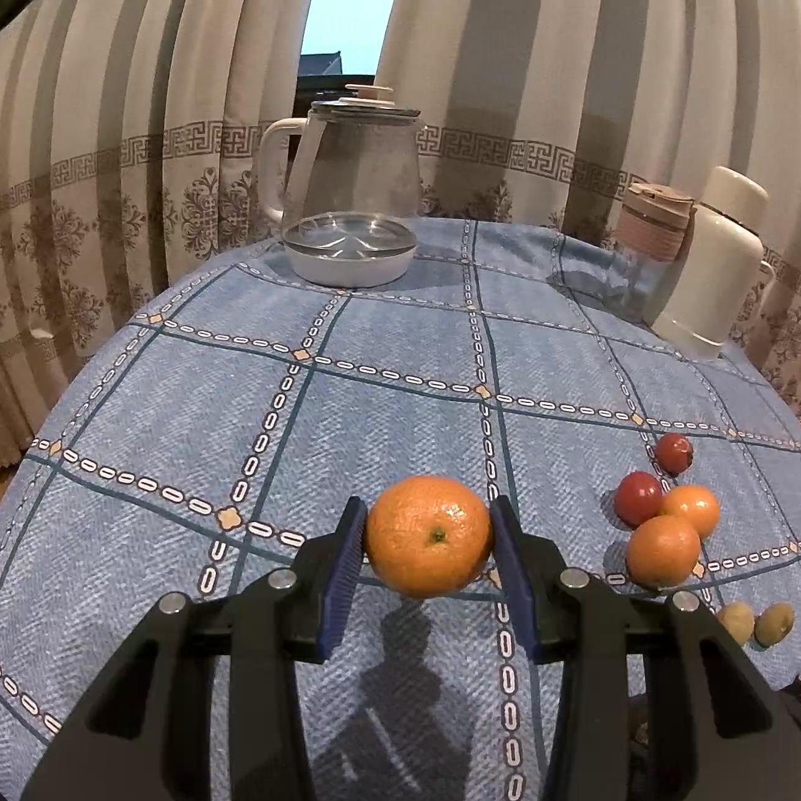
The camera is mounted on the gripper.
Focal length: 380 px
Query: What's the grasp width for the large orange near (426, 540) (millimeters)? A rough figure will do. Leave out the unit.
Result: 37
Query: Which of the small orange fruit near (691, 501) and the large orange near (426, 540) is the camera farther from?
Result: small orange fruit
